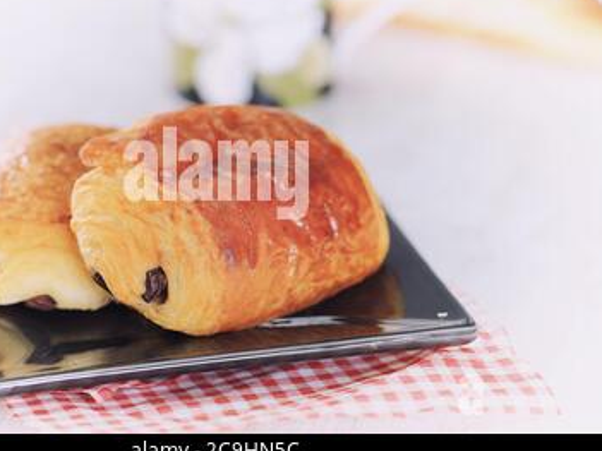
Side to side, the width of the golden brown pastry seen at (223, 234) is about 8 cm.
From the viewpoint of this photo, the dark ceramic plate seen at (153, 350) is 66 cm away.
